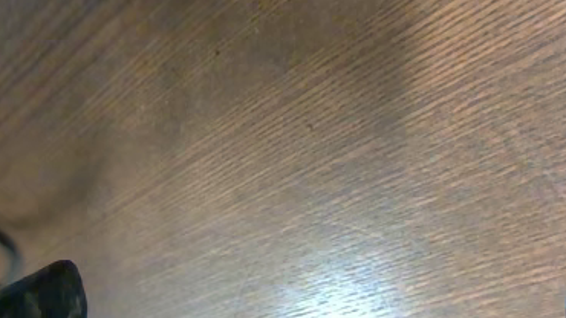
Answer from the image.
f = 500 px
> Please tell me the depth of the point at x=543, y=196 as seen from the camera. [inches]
6.5 inches
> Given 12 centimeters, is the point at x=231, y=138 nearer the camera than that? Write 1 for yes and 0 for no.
0
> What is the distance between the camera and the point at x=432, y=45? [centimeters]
16.6 centimeters
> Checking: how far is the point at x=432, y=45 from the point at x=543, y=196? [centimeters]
6.5 centimeters
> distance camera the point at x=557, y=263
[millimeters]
173 millimeters
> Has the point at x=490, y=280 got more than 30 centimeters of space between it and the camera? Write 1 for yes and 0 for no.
0
